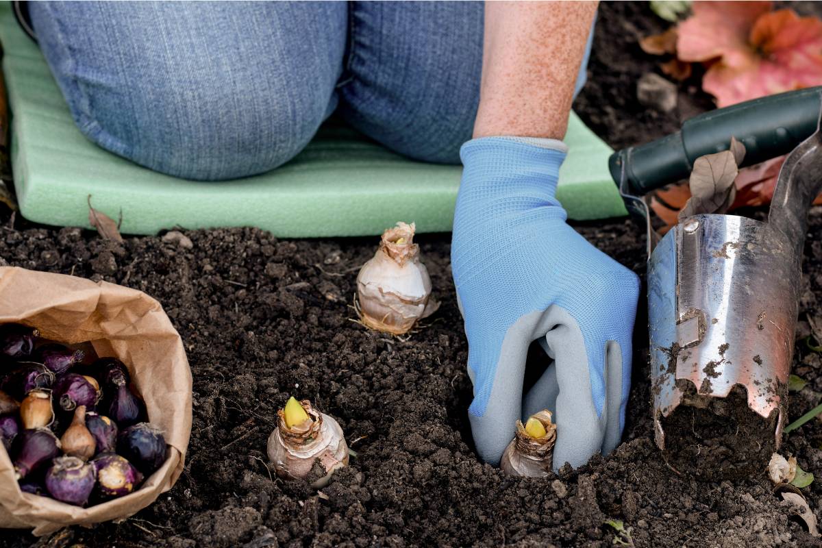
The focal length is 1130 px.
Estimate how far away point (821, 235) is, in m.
0.920
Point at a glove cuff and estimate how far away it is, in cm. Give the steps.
Pixel: (513, 166)
Edges: (463, 165), (560, 165)
Apparent size = 560 − 463 = 97 px
True size ≈ 7.3 cm
Distance from the camera = focal length × true size ÷ apparent size = 1130 × 7.3 ÷ 97 = 85.0 cm
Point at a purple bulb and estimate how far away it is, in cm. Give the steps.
Pixel: (70, 481)
Edges: (48, 469), (92, 490)
Apparent size = √((92 − 48)² + (490 − 469)²) = 49 px
True size ≈ 2.7 cm
Distance from the camera = focal length × true size ÷ apparent size = 1130 × 2.7 ÷ 49 = 62.3 cm
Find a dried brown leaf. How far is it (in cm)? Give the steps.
Pixel: (714, 181)
Edges: (681, 219), (738, 141)
Apparent size = √((738 − 681)² + (219 − 141)²) = 97 px
True size ≈ 6.8 cm
Distance from the camera = focal length × true size ÷ apparent size = 1130 × 6.8 ÷ 97 = 79.2 cm
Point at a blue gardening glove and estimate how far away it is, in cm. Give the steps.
Pixel: (538, 302)
Edges: (498, 137), (577, 465)
Apparent size = √((577 − 498)² + (465 − 137)²) = 337 px
True size ≈ 23.2 cm
Distance from the camera = focal length × true size ÷ apparent size = 1130 × 23.2 ÷ 337 = 77.8 cm
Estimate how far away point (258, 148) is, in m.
0.941
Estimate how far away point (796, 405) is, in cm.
78.8
